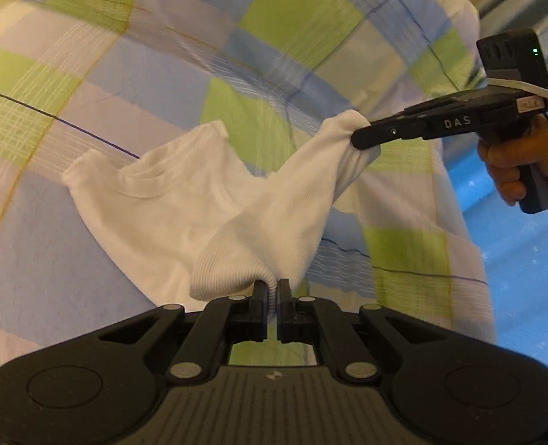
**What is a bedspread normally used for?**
Covering a bed

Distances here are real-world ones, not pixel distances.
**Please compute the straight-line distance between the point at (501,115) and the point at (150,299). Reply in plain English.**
Estimated: 11.4 in.

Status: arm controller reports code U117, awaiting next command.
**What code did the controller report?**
U117

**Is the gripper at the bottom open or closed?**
The gripper at the bottom looks closed or nearly closed.

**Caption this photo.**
Two black grippers handle a white cloth on a checked, pastel-coloured bedspread.

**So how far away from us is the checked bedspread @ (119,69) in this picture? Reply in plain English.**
That's 12.8 in.

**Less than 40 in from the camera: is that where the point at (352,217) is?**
Yep

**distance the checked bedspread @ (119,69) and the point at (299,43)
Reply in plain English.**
Approximately 11.2 in.

